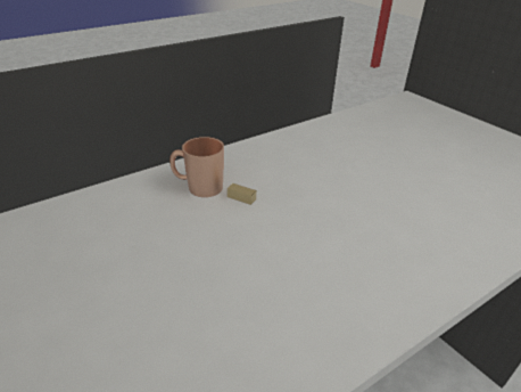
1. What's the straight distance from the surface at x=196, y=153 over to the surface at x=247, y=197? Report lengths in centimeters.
About 13.8 centimeters
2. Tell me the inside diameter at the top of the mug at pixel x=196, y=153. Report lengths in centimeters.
About 7.2 centimeters
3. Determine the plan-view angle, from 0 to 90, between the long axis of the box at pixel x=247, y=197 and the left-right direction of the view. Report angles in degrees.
About 27 deg
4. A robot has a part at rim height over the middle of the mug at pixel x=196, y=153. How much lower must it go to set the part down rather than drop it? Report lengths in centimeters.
About 8.8 centimeters
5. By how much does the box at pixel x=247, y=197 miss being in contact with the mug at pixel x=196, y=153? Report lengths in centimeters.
About 1.9 centimeters
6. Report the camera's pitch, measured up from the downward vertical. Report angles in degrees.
About 55 deg
